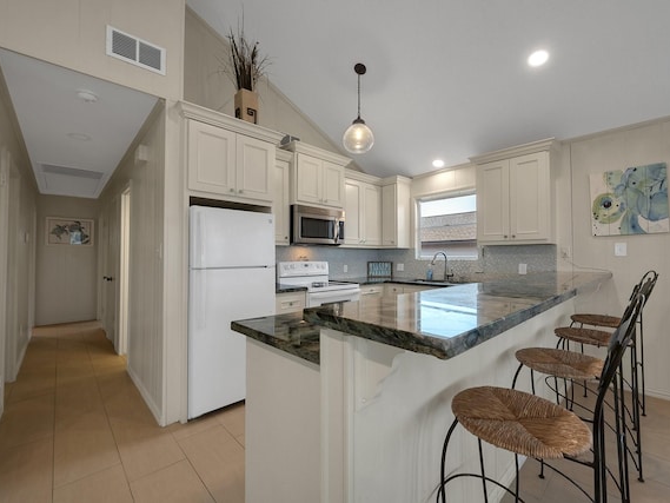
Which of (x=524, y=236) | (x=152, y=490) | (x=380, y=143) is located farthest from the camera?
(x=380, y=143)

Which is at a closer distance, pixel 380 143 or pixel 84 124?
pixel 84 124

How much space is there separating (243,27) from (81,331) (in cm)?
521

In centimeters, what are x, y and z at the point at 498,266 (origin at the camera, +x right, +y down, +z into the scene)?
(193, 18, 375)

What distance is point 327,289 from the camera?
11.2ft

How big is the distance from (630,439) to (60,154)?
5.63 m

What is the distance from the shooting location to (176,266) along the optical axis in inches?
94.8

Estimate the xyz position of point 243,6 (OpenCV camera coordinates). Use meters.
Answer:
(-0.90, -2.42, 3.18)

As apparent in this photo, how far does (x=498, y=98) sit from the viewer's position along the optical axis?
3049 mm

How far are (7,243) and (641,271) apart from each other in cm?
541

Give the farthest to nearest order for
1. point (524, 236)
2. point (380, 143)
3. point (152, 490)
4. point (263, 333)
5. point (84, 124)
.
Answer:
point (380, 143), point (524, 236), point (84, 124), point (152, 490), point (263, 333)

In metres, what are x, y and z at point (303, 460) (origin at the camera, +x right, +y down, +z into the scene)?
(-0.10, 0.68, 1.05)

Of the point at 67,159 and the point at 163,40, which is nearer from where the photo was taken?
the point at 163,40

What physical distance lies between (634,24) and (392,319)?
296 cm

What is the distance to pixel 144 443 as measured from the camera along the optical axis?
84.3 inches

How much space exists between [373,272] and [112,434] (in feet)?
11.7

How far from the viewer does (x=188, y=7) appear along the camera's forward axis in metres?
3.30

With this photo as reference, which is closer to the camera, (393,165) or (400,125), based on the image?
(400,125)

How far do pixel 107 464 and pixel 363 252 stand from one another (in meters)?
3.71

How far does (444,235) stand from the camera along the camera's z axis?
4.36m

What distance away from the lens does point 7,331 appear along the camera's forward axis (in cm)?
284

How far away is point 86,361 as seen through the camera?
3.79 m

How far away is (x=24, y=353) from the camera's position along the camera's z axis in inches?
155
